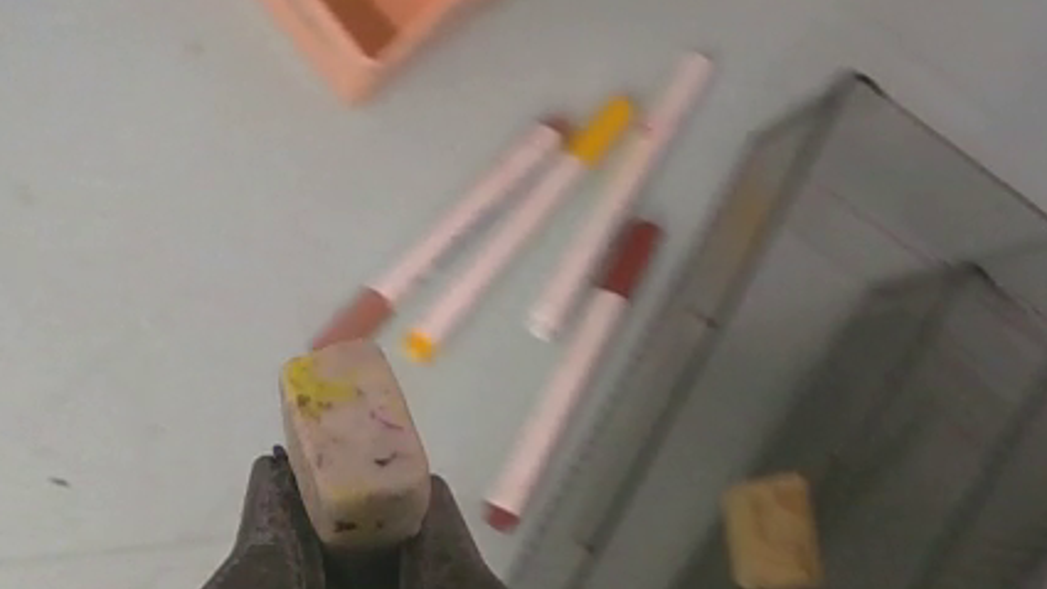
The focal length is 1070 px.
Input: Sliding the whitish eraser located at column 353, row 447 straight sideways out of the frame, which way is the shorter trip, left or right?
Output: Left
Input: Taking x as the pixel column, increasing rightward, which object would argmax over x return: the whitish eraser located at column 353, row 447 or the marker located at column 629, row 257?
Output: The marker
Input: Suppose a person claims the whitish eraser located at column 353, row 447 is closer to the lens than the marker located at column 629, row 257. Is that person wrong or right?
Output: Right
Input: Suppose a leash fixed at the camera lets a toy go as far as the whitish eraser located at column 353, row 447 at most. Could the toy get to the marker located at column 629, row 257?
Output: No
